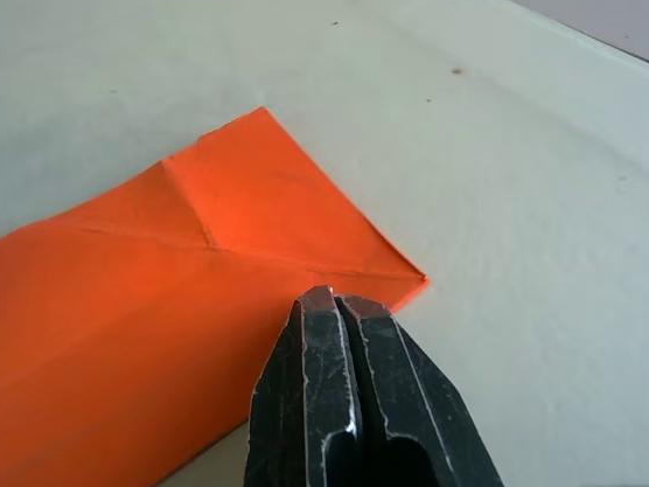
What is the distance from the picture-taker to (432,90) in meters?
0.163

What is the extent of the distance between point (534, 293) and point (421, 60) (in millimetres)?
103

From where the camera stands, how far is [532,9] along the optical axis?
7.63 inches

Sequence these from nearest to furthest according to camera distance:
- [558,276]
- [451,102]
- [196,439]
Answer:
[196,439] < [558,276] < [451,102]

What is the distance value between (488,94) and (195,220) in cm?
11.1

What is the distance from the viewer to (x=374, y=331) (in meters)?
0.075

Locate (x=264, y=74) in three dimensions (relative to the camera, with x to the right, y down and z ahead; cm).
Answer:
(-2.2, -6.2, 16.7)

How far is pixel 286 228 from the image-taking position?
11.9 cm

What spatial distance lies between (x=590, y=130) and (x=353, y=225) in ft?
0.292

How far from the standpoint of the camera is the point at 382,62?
173mm

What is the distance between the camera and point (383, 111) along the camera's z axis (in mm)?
155

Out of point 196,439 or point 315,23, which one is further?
point 315,23

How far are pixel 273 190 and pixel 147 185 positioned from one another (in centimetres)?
3.5

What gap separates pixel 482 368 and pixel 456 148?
0.072 m

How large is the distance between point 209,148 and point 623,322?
0.385 feet

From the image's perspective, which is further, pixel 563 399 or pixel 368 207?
pixel 368 207

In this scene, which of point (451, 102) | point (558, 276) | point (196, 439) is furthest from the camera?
point (451, 102)

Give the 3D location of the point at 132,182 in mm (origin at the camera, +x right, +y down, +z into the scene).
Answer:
(-54, -17, 126)

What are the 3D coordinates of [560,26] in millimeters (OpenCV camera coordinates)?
(96, -89, 190)

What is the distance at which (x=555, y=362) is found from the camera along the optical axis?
4.04 inches

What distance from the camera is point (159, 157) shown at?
5.63 inches

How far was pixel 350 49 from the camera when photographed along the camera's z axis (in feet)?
0.586

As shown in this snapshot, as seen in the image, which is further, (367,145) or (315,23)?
(315,23)
